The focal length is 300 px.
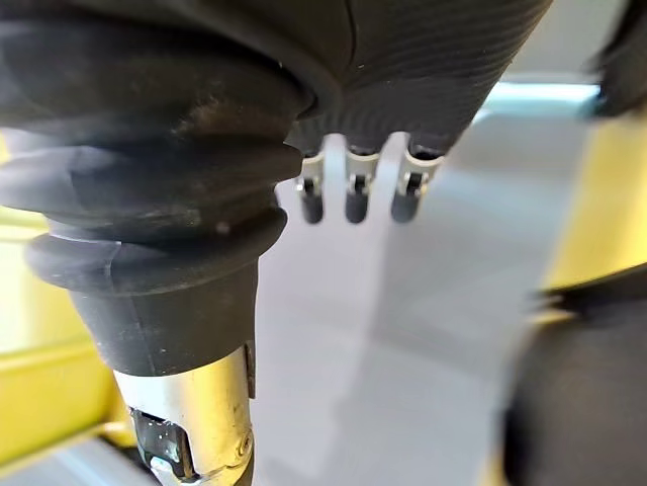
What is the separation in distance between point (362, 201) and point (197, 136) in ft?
0.481

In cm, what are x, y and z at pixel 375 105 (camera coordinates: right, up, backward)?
(1.6, 4.0, -8.2)

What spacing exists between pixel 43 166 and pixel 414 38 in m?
0.068

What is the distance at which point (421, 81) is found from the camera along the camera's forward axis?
7.2cm

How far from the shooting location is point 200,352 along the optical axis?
7.2 centimetres

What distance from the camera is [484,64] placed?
6.6 cm

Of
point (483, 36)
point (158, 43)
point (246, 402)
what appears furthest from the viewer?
point (246, 402)

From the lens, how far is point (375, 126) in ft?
0.310

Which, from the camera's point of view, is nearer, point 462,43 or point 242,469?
point 462,43

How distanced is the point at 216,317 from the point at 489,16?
8.3 cm

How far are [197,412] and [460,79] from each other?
103mm

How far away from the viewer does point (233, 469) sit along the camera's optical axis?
3.46 inches

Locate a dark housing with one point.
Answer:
(576, 406)

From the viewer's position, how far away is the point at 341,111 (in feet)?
0.280

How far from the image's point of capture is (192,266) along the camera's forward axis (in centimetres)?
5.7

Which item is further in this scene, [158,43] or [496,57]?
[496,57]

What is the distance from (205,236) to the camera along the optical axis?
0.193 ft

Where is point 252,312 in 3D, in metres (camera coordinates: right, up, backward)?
(-0.016, -0.015, -0.078)
